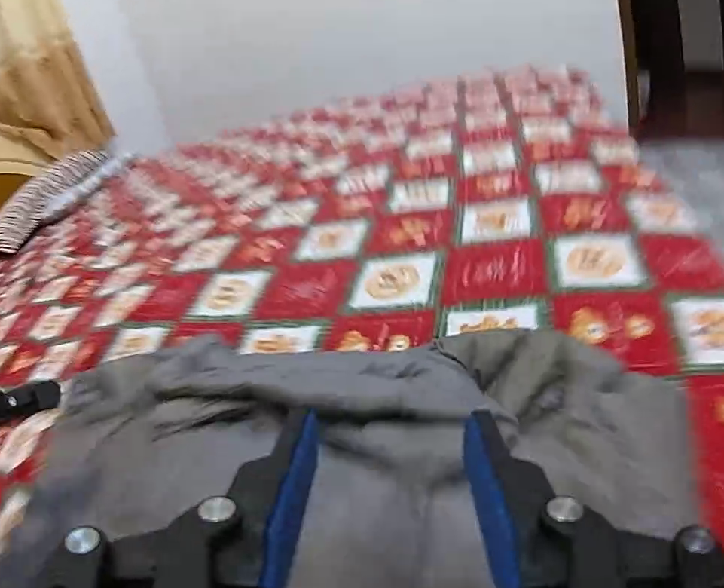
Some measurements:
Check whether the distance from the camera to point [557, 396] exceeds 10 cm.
Yes

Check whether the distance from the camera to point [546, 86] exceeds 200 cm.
No

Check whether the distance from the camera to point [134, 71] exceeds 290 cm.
No

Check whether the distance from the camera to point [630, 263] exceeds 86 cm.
No

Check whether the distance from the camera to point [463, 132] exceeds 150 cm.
No

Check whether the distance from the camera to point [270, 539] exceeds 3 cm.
Yes

